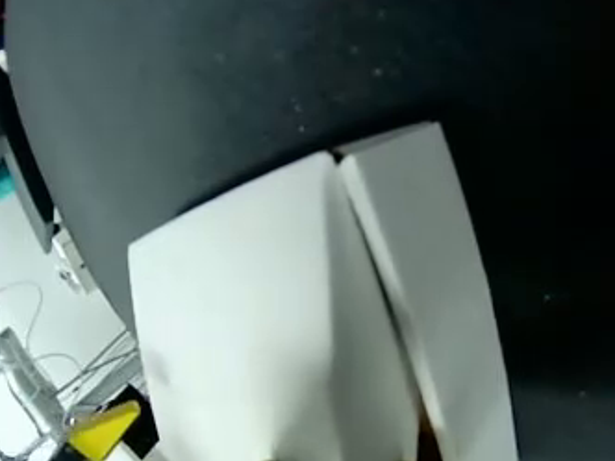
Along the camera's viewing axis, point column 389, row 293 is 9.1 cm out.
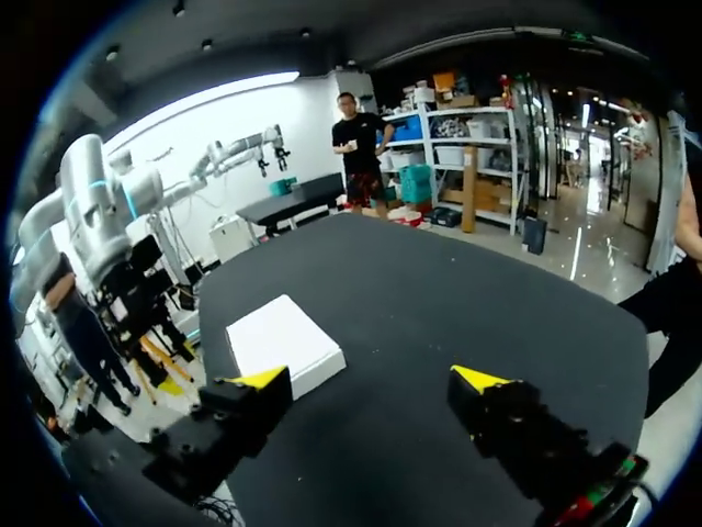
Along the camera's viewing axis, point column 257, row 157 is 184.2 cm out.
